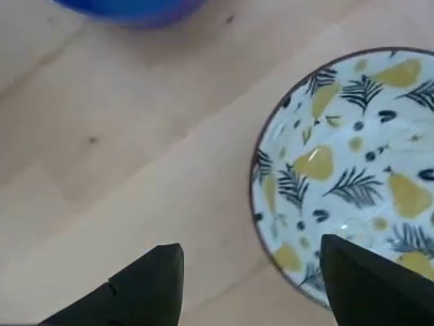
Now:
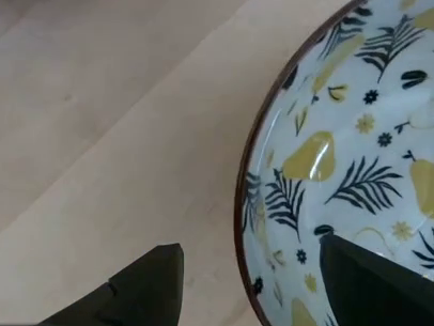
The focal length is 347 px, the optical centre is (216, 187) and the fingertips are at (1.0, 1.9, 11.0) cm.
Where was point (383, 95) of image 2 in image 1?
[367, 126]
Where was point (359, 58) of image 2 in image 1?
[345, 99]
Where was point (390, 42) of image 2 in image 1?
[363, 90]
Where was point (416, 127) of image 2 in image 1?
[392, 150]
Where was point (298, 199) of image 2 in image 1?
[304, 188]
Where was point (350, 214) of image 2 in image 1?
[341, 206]
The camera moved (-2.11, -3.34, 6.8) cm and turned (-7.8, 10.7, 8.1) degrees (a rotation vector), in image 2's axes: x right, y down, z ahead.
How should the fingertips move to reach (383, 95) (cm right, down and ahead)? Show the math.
Same point in image 1: (367, 126)
Lens distortion: small
With the camera's turn undone = (367, 126) rotated by (7.8, -10.7, -8.1) degrees = (286, 65)
Parallax in x = 286 - 383 = -97 px
Pixels from centre = 286 - 216 = 70 px
Depth = (focal length * move right - pixels from centre * move ahead) / parallax = (347 * (-2.11) - 70 * 6.8) / (-97) = (-732.17 - 476) / (-97) = -1208.17 / (-97) = 12.5 cm
Right of the camera = (x - centre x) * depth / focal length = (383 - 216) * 12.5 / 347 = 6.0 cm
Down from the camera = (y - centre y) * depth / focal length = (95 - 187) * 12.5 / 347 = -3.3 cm
From the fingertips = (right, down, depth) - fingertips = (6.0, -3.3, 12.5) - (1.0, 1.9, 11.0) = (5.0, -5.2, 1.5) cm
Between the fingers? no
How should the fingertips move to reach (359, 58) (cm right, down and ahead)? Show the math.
Same point in image 1: (345, 99)
Lens distortion: small
With the camera's turn undone = (345, 99) rotated by (7.8, -10.7, -8.1) degrees = (263, 39)
Parallax in x = 263 - 359 = -96 px
Pixels from centre = 263 - 216 = 47 px
Depth = (focal length * move right - pixels from centre * move ahead) / parallax = (347 * (-2.11) - 47 * 6.8) / (-96) = (-732.17 - 319.6) / (-96) = -1051.77 / (-96) = 11.0 cm
Right of the camera = (x - centre x) * depth / focal length = (359 - 216) * 11.0 / 347 = 4.5 cm
Down from the camera = (y - centre y) * depth / focal length = (58 - 187) * 11.0 / 347 = -4.1 cm
From the fingertips = (right, down, depth) - fingertips = (4.5, -4.1, 11.0) - (1.0, 1.9, 11.0) = (3.5, -6.0, 0.0) cm
Between the fingers? no
